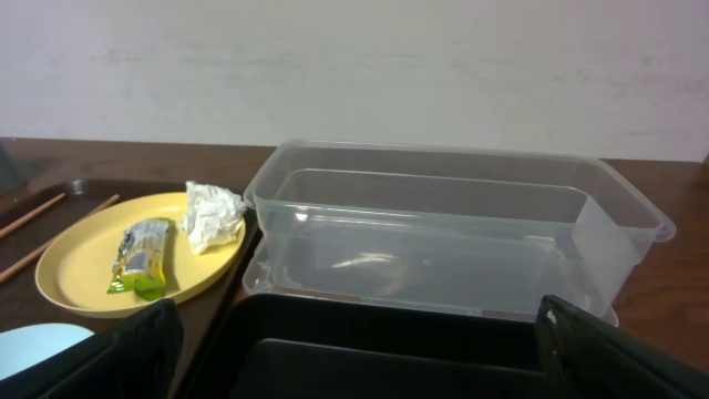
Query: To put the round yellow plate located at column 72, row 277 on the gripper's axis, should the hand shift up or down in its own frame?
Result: It's down in the gripper's frame.
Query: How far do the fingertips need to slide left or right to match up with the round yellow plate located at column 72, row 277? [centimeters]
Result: Should be 26.2 centimeters left.
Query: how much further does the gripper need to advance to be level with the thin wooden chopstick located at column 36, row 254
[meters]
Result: About 0.229 meters along the axis.
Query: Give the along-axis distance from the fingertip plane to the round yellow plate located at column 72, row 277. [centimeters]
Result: About 19.9 centimeters, forward only.
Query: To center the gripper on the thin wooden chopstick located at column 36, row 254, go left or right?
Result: Going by the photo, left.
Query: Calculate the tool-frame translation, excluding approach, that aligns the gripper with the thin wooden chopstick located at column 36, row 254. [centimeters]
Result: Go 32.0 centimeters left and 13.0 centimeters down.
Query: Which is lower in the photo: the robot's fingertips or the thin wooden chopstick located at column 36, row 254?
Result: The robot's fingertips are lower in the photo.
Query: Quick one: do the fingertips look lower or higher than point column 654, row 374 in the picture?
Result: The fingertips are higher in the picture.
